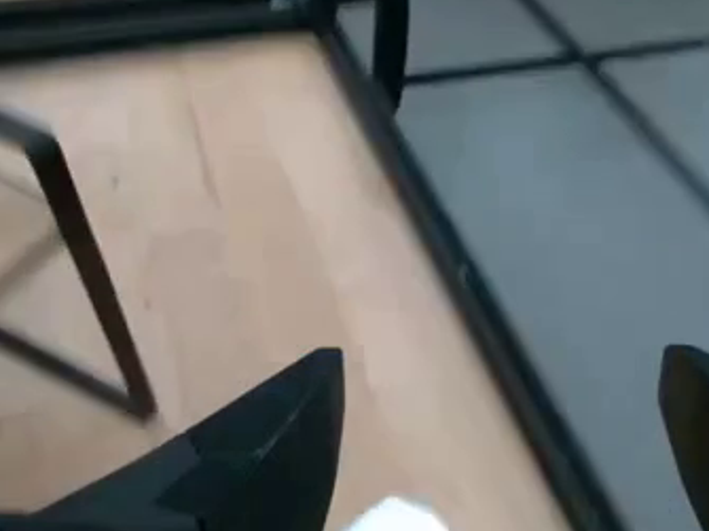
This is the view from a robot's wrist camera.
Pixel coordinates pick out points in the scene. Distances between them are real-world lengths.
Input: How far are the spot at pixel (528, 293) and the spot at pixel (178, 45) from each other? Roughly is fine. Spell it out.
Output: One hundred eight centimetres
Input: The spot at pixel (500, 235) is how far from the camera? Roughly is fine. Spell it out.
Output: One hundred sixty centimetres
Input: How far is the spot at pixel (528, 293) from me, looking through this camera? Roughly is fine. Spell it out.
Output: One hundred forty-nine centimetres
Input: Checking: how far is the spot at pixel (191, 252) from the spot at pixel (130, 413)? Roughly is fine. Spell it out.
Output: Eleven centimetres
